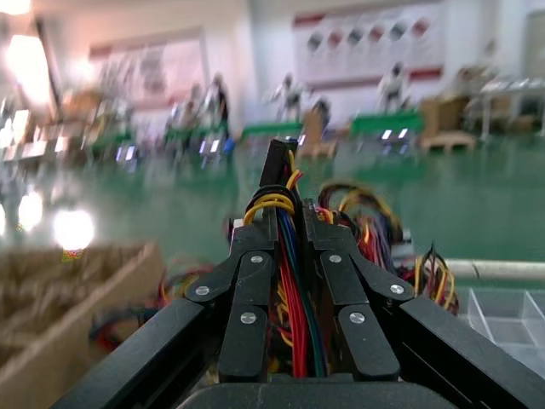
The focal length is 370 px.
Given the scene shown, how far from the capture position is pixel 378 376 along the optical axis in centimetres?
7.4

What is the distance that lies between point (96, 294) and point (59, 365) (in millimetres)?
83

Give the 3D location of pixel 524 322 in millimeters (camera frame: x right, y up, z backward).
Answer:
(367, -172, -545)

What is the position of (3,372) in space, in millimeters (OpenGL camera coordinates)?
(-211, -132, -283)

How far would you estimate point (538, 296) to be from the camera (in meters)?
0.552

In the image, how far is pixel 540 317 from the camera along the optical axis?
21.56 inches

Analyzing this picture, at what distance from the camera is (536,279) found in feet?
1.881

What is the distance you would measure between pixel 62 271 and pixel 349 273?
19.81 inches

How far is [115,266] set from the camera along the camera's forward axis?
1.694 ft

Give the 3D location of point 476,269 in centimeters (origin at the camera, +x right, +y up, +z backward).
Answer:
(31.9, -10.2, -58.6)

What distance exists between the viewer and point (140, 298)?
1.503ft

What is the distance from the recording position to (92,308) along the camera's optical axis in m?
0.376

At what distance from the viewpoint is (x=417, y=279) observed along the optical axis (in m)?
0.311

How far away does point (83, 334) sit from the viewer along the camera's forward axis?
36.0 centimetres

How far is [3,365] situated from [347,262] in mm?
399

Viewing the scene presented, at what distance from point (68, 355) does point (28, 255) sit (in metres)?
0.283
